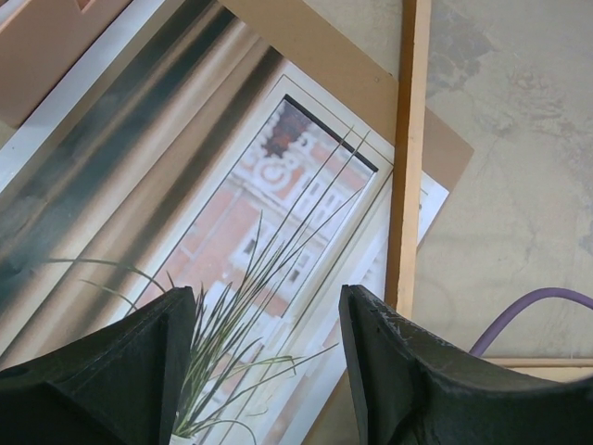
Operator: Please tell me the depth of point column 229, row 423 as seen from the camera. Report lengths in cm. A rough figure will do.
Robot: 30
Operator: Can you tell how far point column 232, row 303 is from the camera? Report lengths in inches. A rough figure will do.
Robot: 12
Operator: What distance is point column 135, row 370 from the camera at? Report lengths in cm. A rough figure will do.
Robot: 9
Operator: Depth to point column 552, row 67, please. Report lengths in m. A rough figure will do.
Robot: 0.42
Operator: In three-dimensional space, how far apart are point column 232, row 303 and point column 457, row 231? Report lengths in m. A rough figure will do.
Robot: 0.22
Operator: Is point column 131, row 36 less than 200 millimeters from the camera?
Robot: No
